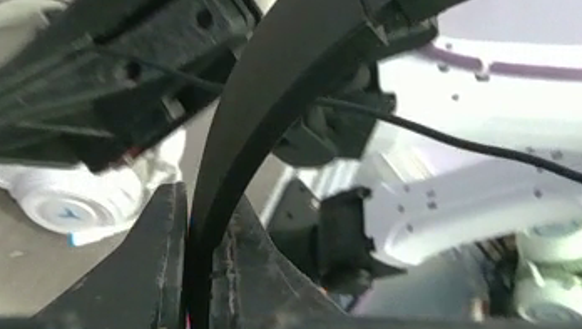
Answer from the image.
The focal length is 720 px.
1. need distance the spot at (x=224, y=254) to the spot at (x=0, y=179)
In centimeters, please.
46.3cm.
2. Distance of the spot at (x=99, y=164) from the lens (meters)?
0.300m.
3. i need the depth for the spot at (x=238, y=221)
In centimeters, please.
11.3cm.
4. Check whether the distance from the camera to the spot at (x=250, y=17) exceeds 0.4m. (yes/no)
No.
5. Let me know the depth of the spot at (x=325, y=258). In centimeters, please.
66.2cm.
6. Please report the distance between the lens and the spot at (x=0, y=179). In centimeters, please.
51.6cm.
